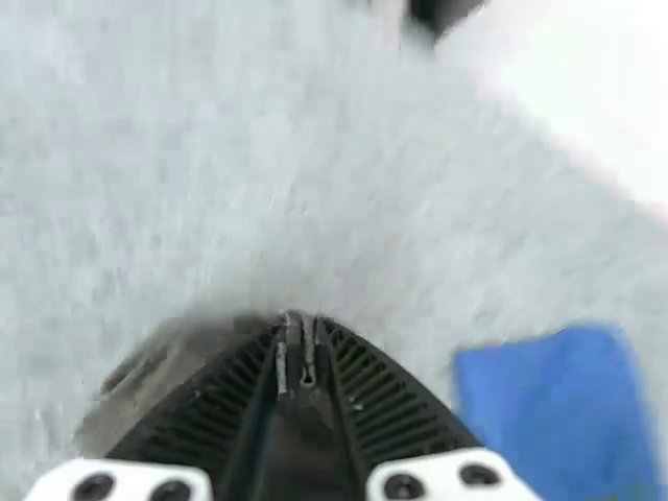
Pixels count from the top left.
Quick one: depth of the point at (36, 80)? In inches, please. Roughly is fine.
Around 8 inches

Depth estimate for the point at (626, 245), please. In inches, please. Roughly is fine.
Around 17 inches

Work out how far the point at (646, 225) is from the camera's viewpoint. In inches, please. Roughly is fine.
Around 18 inches

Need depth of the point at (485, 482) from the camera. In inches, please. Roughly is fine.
Around 3 inches

